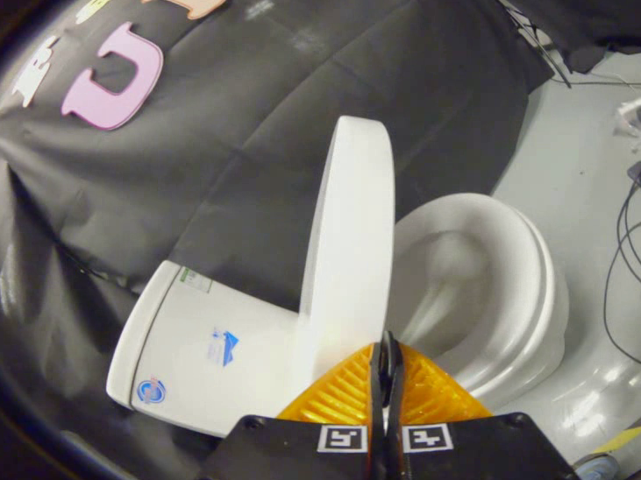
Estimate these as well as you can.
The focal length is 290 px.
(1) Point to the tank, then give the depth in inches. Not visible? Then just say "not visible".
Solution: (198,349), 15.8 inches
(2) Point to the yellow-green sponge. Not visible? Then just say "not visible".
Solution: not visible
